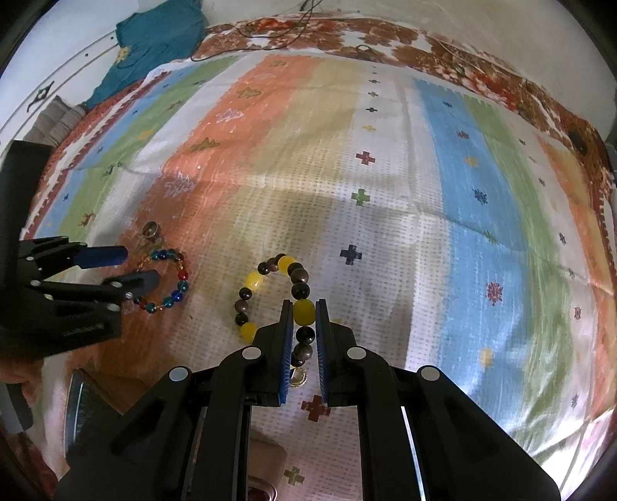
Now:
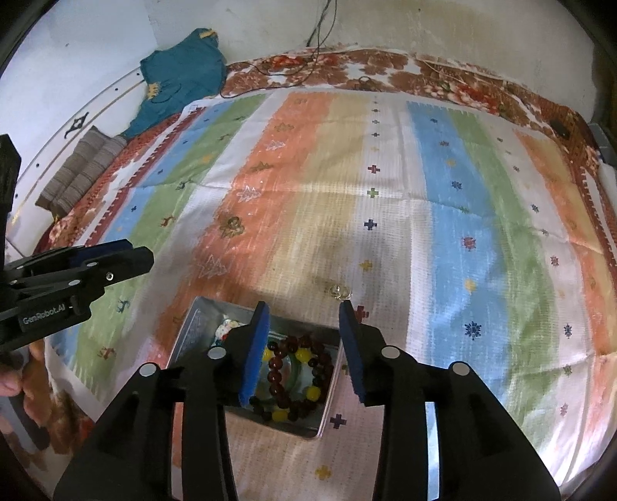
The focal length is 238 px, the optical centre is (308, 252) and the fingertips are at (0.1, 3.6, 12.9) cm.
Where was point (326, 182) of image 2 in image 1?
[287, 174]
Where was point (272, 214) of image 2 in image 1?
[201, 221]
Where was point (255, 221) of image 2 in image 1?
[177, 230]
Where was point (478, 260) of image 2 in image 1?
[502, 319]
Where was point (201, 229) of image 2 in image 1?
[115, 235]
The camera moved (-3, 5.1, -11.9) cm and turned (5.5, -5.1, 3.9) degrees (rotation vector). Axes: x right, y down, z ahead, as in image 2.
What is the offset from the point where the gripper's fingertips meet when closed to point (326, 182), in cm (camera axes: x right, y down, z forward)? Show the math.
Same point in image 1: (287, 174)
Lens distortion: small
With the camera's turn undone = (287, 174) rotated by (-5.5, 5.1, -3.9) degrees = (304, 200)
Shift in x = 304 − 326 = -22 px
Pixels from centre = 304 − 308 = -4 px
Depth = (focal length × move right − pixels from centre × move ahead) / shift = (238 × (-3) − (-4) × (-11.9)) / (-22) = (-714 − 47.6) / (-22) = -761.6 / (-22) = 34.6 cm
Right of the camera ≈ 2.8 cm
Down from the camera ≈ -10.4 cm
From the fingertips = (right, down, depth) − fingertips = (2.8, -10.4, 34.6) − (0.1, 3.6, 12.9) = (2.7, -14.0, 21.7) cm
Between the fingers? no
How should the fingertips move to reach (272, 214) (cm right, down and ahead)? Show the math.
Same point in image 1: (201, 221)
Lens distortion: too large to triangulate
Depth ≈ 33.2 cm
Right of the camera = (x − centre x) × depth / focal length = (272 − 308) × 33.2 / 238 = -5.0 cm
Down from the camera = (y − centre y) × depth / focal length = (214 − 252) × 33.2 / 238 = -5.3 cm
From the fingertips = (right, down, depth) − fingertips = (-5.0, -5.3, 33.2) − (0.1, 3.6, 12.9) = (-5.1, -8.9, 20.3) cm
Between the fingers? no
